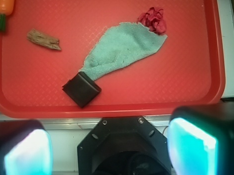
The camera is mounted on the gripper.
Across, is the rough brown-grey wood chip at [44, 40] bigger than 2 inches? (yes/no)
No.

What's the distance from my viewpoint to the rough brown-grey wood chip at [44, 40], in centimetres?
27.1 centimetres.

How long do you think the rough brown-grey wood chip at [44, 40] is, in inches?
2.3 inches.

